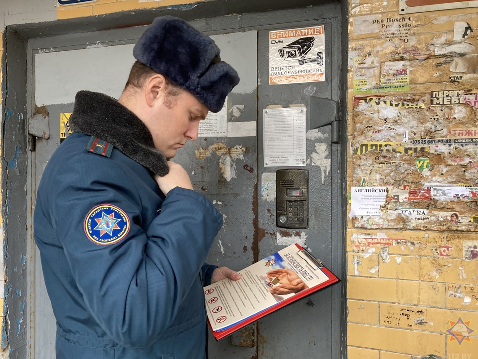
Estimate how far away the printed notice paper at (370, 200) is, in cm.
147.7
